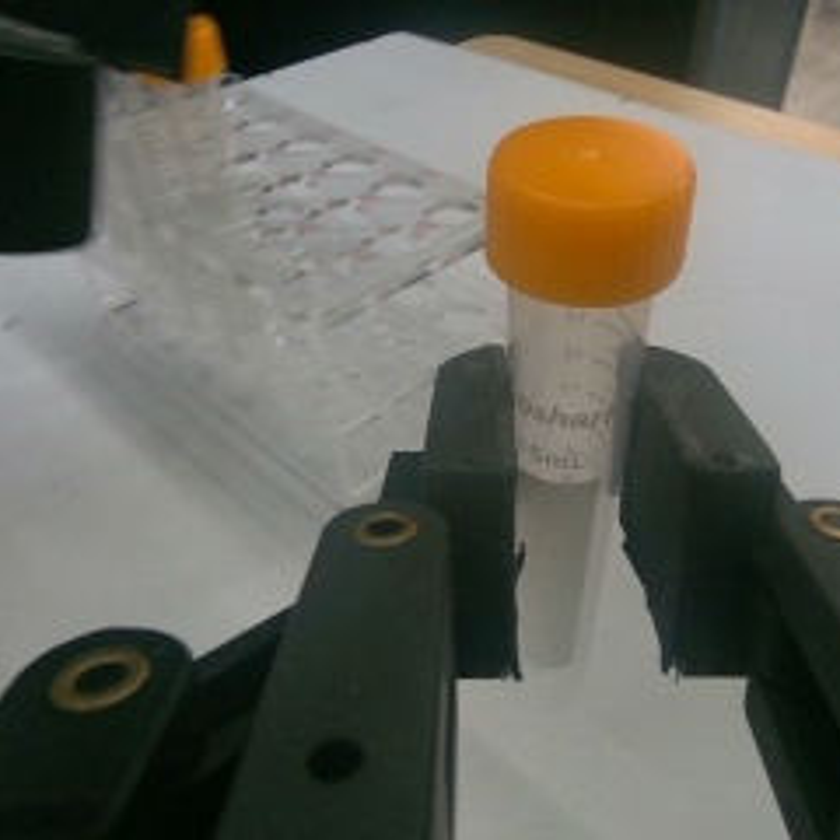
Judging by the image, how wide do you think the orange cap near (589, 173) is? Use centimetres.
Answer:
about 1.8 centimeters
